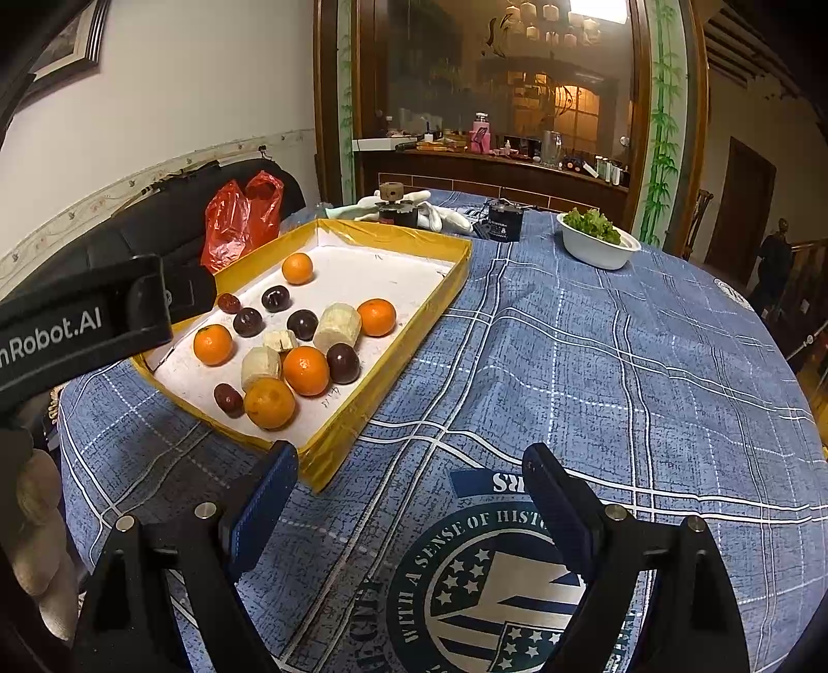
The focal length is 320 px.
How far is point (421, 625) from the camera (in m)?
0.106
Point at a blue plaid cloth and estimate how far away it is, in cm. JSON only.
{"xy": [656, 386], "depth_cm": 22.6}
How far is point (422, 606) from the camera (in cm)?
11.4
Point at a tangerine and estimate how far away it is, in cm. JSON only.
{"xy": [306, 370], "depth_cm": 20.3}
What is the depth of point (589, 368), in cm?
24.7
